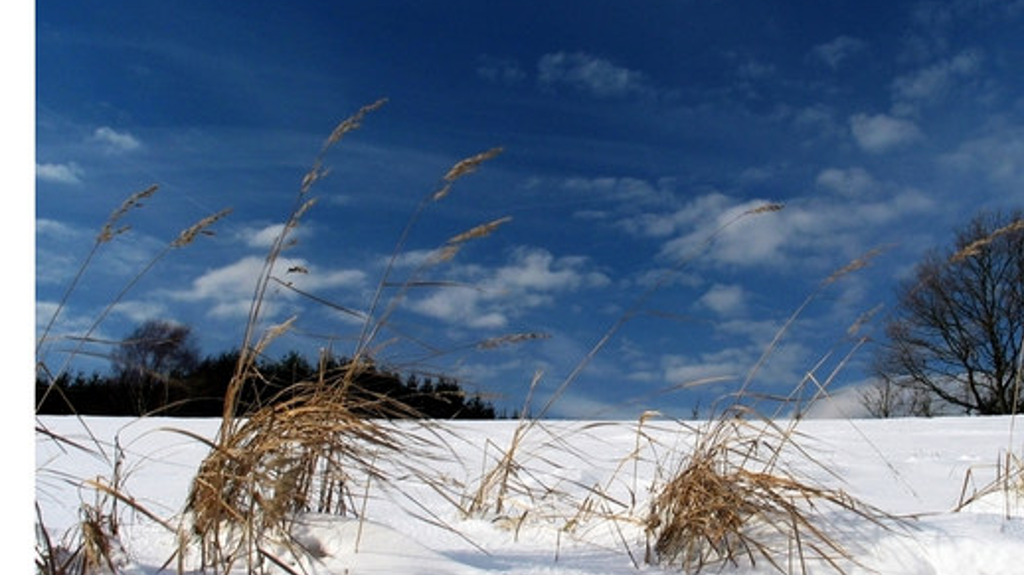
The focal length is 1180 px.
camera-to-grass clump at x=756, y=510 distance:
2.86 m
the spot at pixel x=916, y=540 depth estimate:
2.79 m
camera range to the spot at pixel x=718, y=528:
2.84 m
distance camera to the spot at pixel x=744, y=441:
3.26 m
